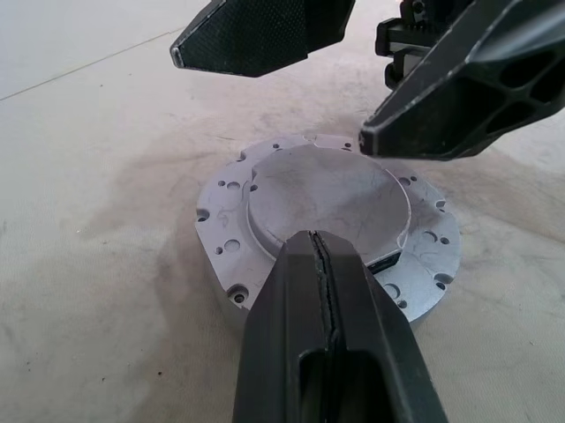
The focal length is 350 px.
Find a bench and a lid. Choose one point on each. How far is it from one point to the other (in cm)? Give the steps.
Bench: at (98, 176), depth ~ 17.4 cm
Lid: at (328, 189), depth ~ 12.9 cm
Gap across the image ~ 11.1 cm
Depth gap = 17.4 - 12.9 = 4.5 cm
Distance = sqrt(gap across the image**2 + depth gap**2) = sqrt(11.1**2 + 4.5**2) = 12.0 cm
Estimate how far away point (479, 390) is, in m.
0.114
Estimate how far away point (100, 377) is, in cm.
10.9
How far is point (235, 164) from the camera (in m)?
0.149
